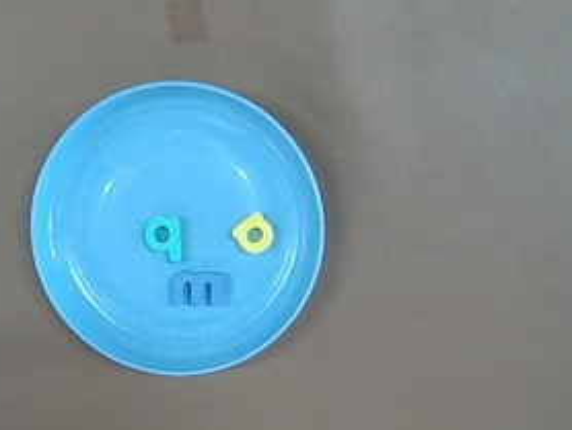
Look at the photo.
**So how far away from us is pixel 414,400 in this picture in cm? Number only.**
57.1

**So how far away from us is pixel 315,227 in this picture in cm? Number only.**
54.4

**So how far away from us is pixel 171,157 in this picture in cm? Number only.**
55.2

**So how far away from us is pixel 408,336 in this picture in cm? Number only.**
56.9

